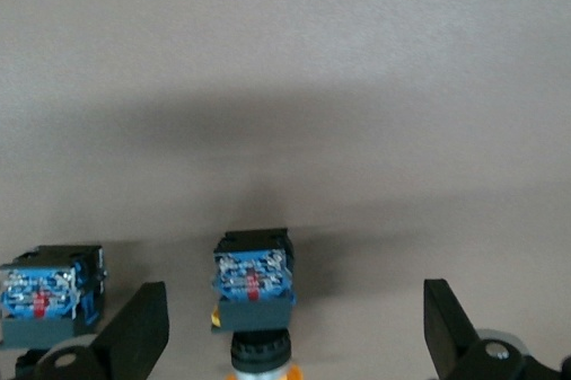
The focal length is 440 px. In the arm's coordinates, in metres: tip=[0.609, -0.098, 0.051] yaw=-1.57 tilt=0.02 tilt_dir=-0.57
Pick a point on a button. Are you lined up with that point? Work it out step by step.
Button: at (254, 285)
Where the gripper would land: (301, 231)
Gap right in the picture ≈ -0.021 m
Gap up in the picture ≈ -0.016 m
Picture right, in the arm's axes = (cos(yaw), sin(yaw)) = (cos(-1.57), sin(-1.57)) = (0.001, -1.000)
Picture up, in the arm's axes = (-sin(yaw), cos(yaw)) = (1.000, 0.001)
Move = gap right * picture right + gap up * picture up = -0.021 * (0.001, -1.000) + (-0.016) * (1.000, 0.001) = (-0.016, 0.021) m
Goal = tip + move = (0.609, -0.098) + (-0.016, 0.021) = (0.593, -0.077) m
Length of the move = sqrt((-0.016)^2 + 0.021^2) = 0.026 m
Lined up (within 0.02 m)? 0.026 >= 0.02, so no
